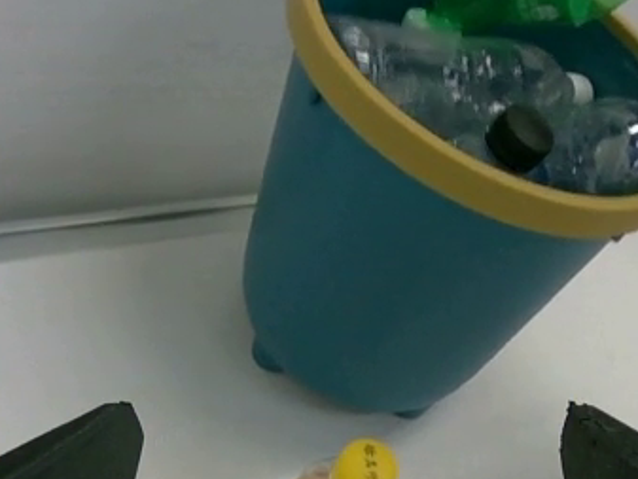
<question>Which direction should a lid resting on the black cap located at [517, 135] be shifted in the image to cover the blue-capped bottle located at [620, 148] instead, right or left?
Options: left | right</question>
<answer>right</answer>
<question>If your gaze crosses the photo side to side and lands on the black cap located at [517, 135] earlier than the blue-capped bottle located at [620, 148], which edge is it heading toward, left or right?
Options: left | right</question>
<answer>right</answer>
